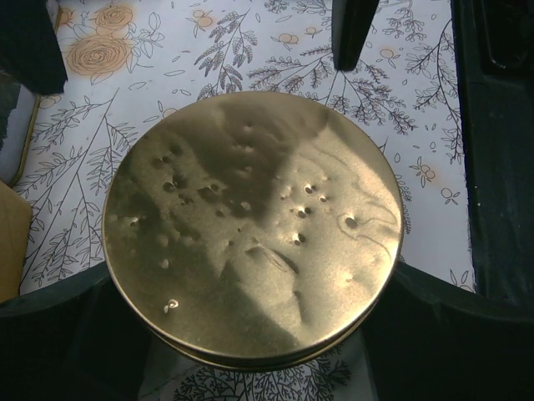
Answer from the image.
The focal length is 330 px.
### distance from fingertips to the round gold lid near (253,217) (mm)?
~65 millimeters.

